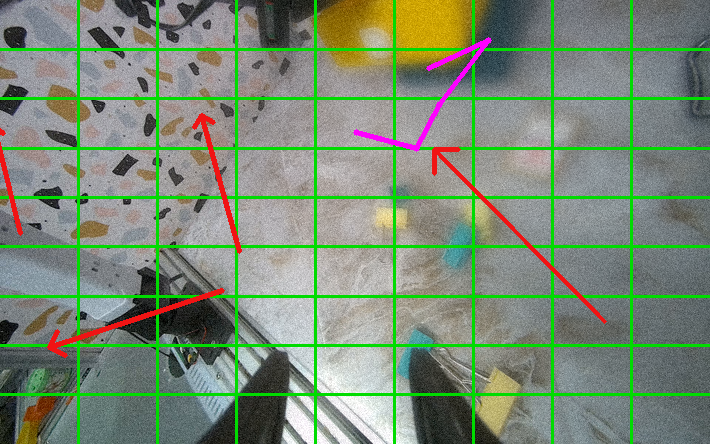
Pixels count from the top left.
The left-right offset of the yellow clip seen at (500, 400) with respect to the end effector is 14.3 cm right.
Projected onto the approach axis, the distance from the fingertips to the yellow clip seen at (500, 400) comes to 8.0 cm.
